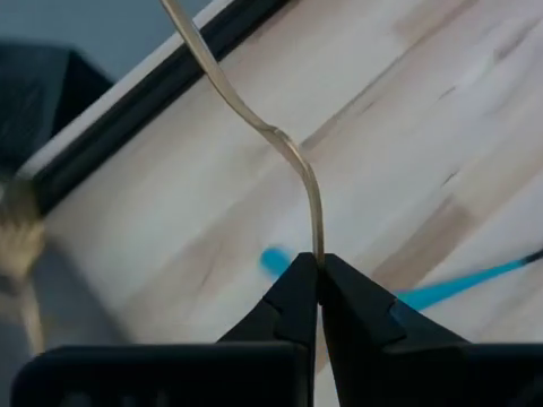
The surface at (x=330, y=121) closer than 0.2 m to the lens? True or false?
false
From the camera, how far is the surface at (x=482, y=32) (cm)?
27.3
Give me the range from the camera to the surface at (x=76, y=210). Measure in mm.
292
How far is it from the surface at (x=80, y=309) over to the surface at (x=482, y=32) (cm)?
37.0
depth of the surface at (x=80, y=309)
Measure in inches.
11.0
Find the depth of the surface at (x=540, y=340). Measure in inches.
9.3
